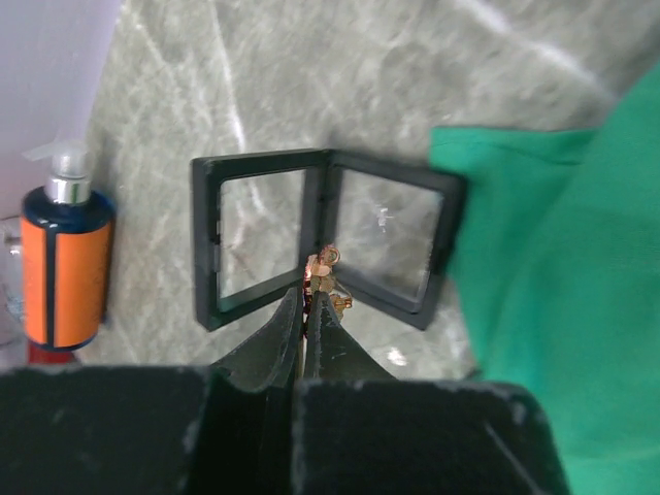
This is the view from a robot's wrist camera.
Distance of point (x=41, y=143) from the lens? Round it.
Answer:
about 30 cm
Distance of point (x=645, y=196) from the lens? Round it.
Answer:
about 12 cm
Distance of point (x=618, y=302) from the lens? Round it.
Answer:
about 13 cm
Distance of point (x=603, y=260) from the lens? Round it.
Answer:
about 13 cm
